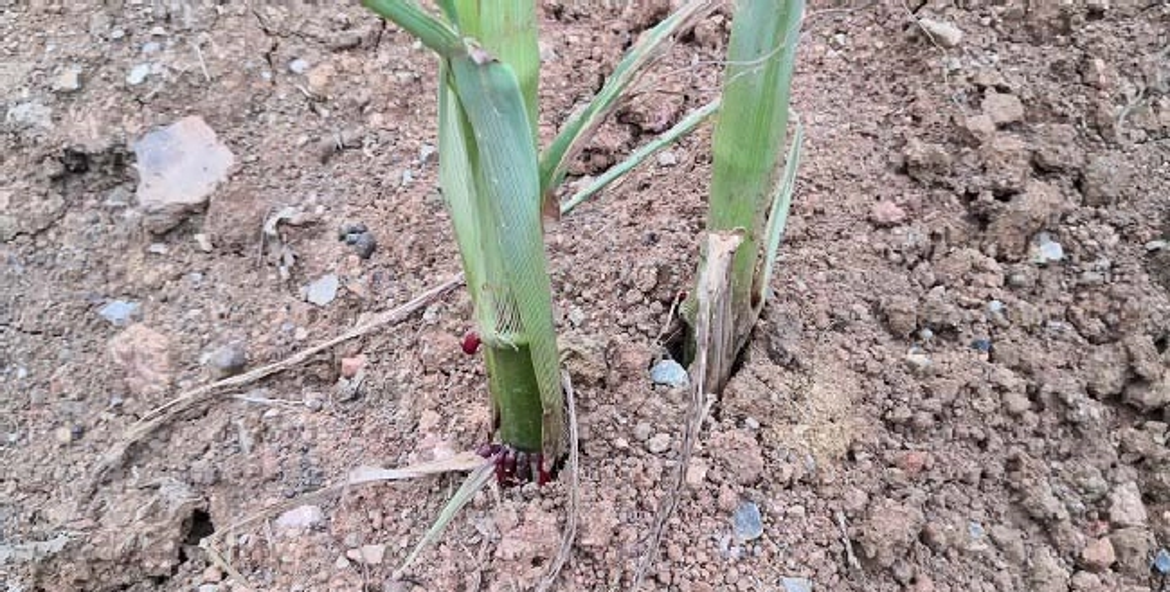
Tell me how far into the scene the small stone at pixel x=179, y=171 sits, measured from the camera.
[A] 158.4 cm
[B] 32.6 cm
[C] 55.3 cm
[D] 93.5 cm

C

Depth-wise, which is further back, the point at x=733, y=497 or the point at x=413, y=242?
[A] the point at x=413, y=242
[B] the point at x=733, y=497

A

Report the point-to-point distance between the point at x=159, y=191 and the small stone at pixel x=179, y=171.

0.9 cm

